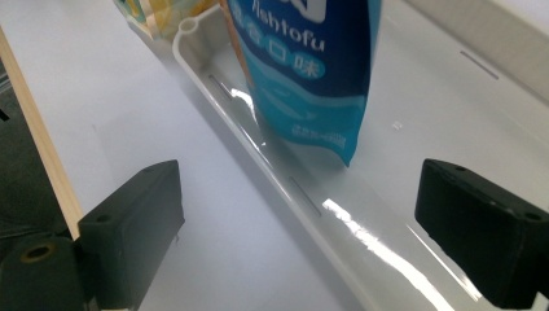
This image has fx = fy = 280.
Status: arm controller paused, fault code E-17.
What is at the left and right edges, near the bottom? Black gripper fingers
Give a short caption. Gripper approaching a fish tofu packet
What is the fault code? The fault code is E-17.
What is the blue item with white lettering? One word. Packet
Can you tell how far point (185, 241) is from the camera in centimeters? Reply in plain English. 19.6 centimeters.
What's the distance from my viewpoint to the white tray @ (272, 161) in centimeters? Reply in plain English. 21.1 centimeters.
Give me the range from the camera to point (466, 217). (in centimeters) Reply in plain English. Estimated at 7.5 centimeters.
